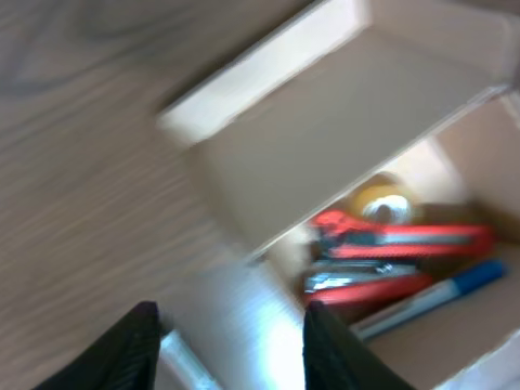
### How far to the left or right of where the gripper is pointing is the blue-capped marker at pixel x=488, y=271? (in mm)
My estimate is 208 millimeters right.

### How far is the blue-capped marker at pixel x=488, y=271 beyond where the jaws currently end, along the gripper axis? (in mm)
Around 151 millimeters to go.

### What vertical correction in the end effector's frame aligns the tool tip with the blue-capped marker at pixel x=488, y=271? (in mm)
It's 103 millimeters down in the gripper's frame.

